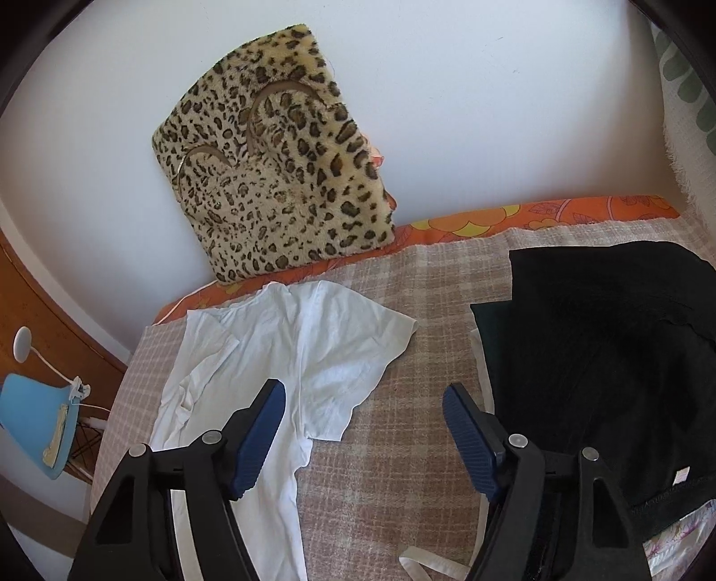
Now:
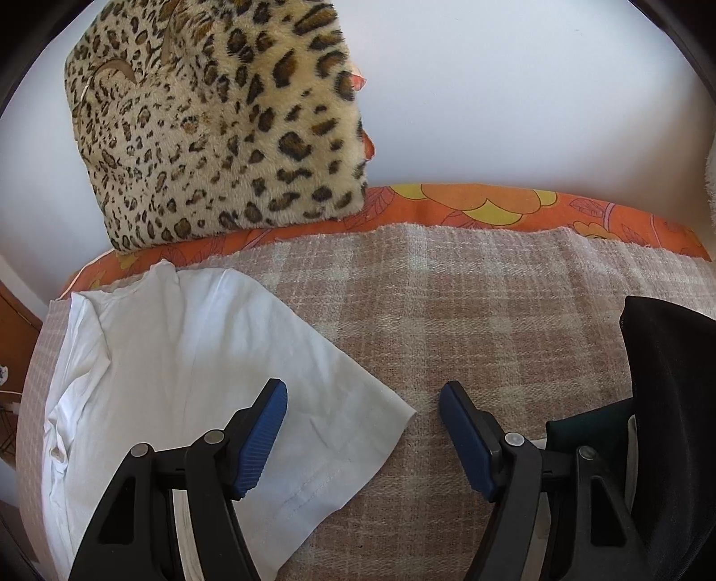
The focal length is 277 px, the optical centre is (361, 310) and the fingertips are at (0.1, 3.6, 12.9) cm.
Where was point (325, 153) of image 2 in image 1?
[368, 211]
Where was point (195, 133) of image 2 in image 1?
[285, 202]
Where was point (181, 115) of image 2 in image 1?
[273, 190]
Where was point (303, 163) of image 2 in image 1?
[356, 218]
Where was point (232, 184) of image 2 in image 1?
[315, 233]
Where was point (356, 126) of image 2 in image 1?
[382, 193]
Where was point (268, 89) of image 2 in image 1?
[329, 177]
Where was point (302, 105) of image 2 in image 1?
[350, 186]
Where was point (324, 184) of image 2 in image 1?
[370, 229]
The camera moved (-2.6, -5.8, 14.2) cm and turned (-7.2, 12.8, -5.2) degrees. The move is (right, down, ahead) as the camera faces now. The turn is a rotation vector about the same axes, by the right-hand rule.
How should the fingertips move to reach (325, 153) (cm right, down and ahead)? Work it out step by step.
Match in image 1: (368, 211)
Lens distortion: too large to triangulate
Depth ≈ 16.8 cm
Right of the camera ≈ -2.5 cm
Down from the camera ≈ -10.9 cm
Offset = (right, down, depth) − fingertips = (-2.5, -10.9, 16.8) − (0.1, 3.6, 12.9) = (-2.6, -14.5, 3.9) cm
Is that point where the fingertips would close? no
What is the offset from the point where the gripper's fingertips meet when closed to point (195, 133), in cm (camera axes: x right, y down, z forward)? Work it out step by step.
Match in image 1: (285, 202)
Lens distortion: too large to triangulate
Depth ≈ 16.8 cm
Right of the camera ≈ -14.2 cm
Down from the camera ≈ -15.1 cm
Offset = (right, down, depth) − fingertips = (-14.2, -15.1, 16.8) − (0.1, 3.6, 12.9) = (-14.3, -18.7, 3.9) cm
Is that point where the fingertips would close? no
